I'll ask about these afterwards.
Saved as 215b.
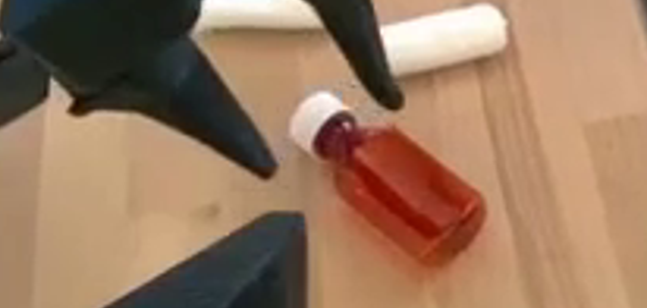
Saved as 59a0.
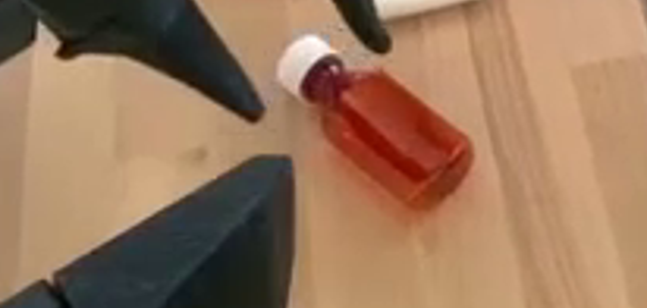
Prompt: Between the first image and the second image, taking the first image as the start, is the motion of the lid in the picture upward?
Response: yes

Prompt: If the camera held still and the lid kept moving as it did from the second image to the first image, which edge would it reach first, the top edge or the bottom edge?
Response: the bottom edge

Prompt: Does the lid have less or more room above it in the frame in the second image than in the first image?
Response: less

